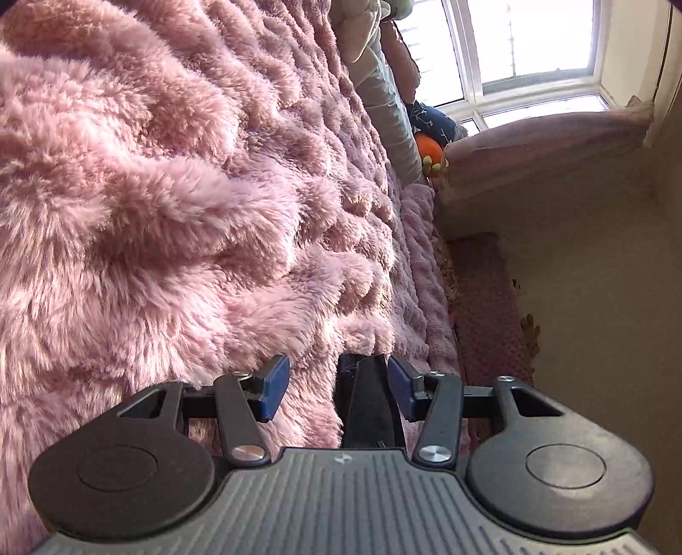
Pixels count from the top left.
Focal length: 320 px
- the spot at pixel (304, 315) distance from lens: 20.2 centimeters
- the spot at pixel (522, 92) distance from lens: 158.7 centimeters
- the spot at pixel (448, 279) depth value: 165.1 centimeters
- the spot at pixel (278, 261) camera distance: 20.0 centimeters
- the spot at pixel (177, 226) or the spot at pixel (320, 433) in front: the spot at pixel (177, 226)
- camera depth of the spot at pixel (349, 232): 34.2 centimeters
